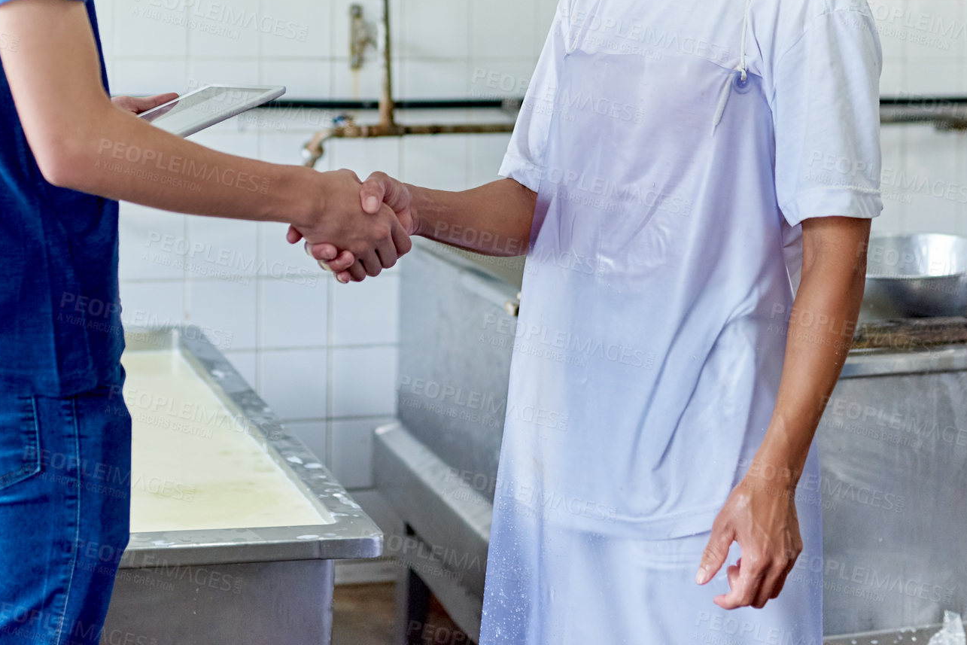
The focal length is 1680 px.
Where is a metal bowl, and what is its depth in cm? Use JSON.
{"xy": [927, 275], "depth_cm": 280.0}
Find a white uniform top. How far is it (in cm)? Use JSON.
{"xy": [679, 224], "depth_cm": 195.1}
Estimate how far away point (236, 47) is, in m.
3.745
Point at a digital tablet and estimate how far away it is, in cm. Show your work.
Pixel: (208, 108)
Edge pixels: (144, 120), (284, 88)
Span in pixels = sqrt((284 - 144)^2 + (120 - 88)^2) = 144 px
Real span ≈ 18.6 cm
Distance from the camera = focal length * real span / span in pixels = 1680 * 18.6 / 144 = 217.0 cm
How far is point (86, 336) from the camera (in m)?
1.804
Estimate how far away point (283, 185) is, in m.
1.935
